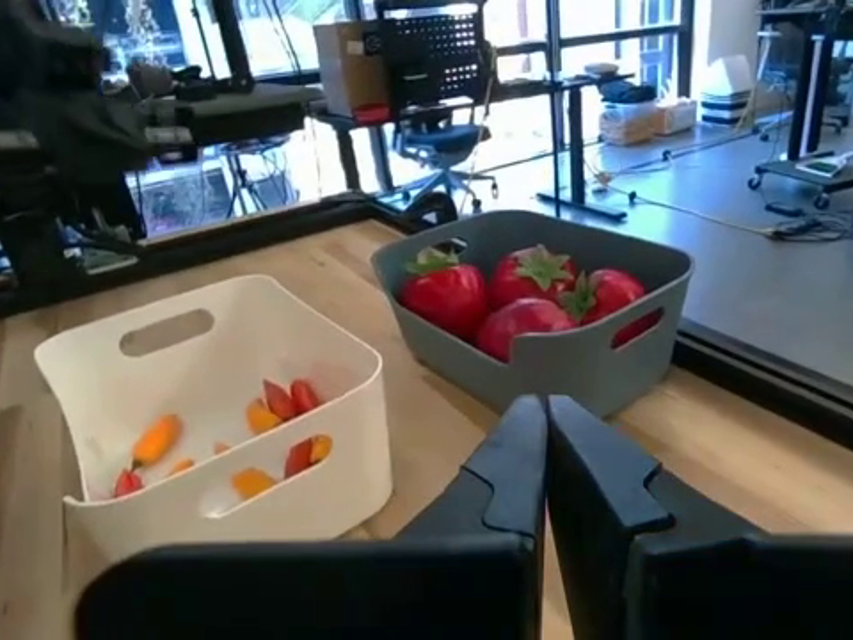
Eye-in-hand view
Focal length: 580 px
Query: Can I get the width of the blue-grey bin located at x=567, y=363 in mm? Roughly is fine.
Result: About 210 millimetres
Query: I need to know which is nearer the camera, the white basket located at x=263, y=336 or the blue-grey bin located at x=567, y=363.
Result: The blue-grey bin
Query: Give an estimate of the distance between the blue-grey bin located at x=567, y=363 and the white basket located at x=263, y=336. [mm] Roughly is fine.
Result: About 226 millimetres
